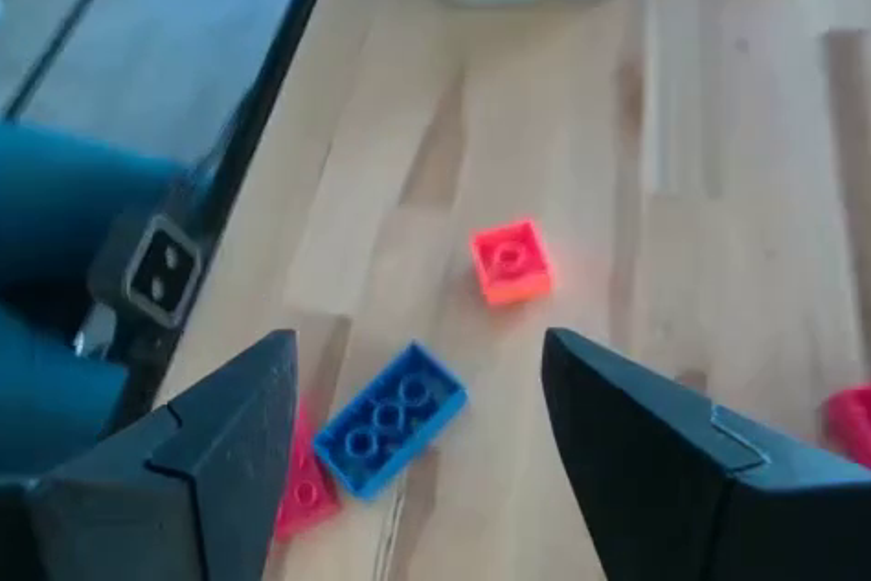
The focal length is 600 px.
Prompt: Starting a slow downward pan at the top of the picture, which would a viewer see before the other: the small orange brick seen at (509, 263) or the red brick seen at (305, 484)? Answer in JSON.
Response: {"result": "the small orange brick"}

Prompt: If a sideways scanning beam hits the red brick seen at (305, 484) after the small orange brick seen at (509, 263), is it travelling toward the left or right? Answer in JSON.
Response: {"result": "left"}

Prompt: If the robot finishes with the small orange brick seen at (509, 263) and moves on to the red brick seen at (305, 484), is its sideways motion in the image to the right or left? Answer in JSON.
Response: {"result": "left"}

